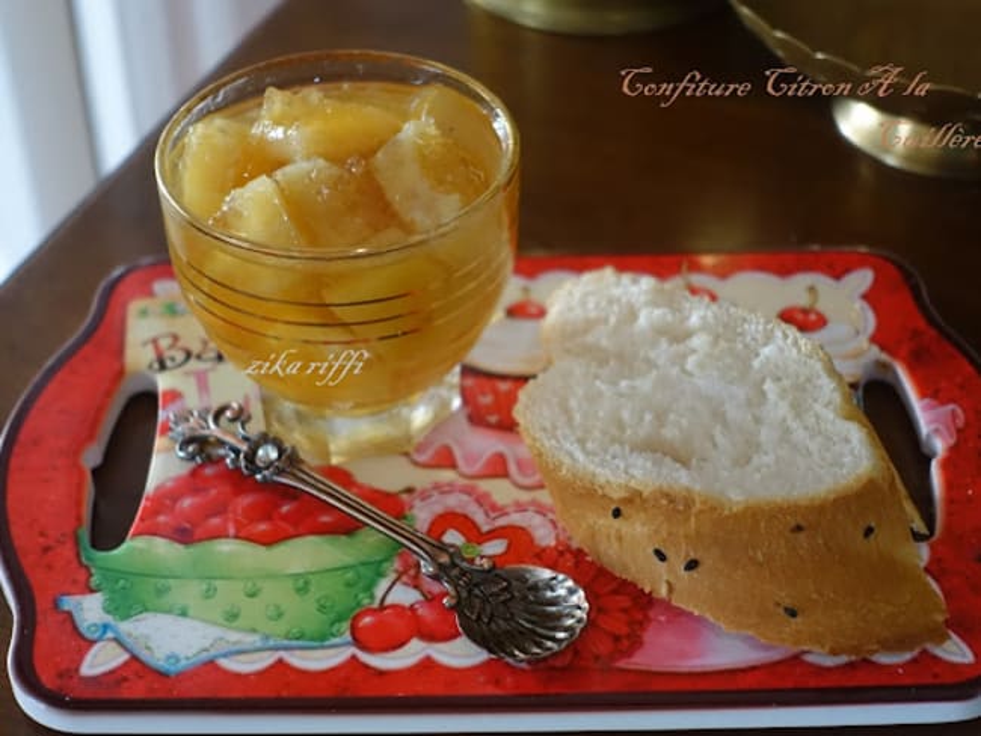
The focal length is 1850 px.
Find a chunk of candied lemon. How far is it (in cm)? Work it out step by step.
Pixel: (322, 125)
Edge pixels: (257, 118), (396, 131)
Size in pixels = sqrt((396 - 257)**2 + (131 - 118)**2) = 140 px
True size ~ 2.8 cm
Distance from the camera = focal length * true size / size in pixels = 1850 * 2.8 / 140 = 37.0 cm
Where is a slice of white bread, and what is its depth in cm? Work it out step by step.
Pixel: (723, 468)
Edge pixels: (548, 317), (941, 640)
Size in pixels = sqrt((941 - 548)**2 + (640 - 317)**2) = 509 px
True size ~ 10.1 cm
Distance from the camera = focal length * true size / size in pixels = 1850 * 10.1 / 509 = 36.7 cm
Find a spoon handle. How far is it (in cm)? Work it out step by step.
Pixel: (289, 472)
Edge pixels: (174, 415), (452, 557)
Size in pixels = sqrt((452 - 174)**2 + (557 - 415)**2) = 312 px
True size ~ 6.5 cm
Distance from the camera = focal length * true size / size in pixels = 1850 * 6.5 / 312 = 38.5 cm
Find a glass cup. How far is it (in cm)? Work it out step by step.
Pixel: (358, 266)
Edge pixels: (322, 55), (367, 453)
Size in pixels = sqrt((367 - 322)**2 + (453 - 55)**2) = 401 px
True size ~ 8.1 cm
Distance from the camera = focal length * true size / size in pixels = 1850 * 8.1 / 401 = 37.4 cm
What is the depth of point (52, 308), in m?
0.446
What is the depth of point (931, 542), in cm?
37.2
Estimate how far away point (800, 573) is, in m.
0.350
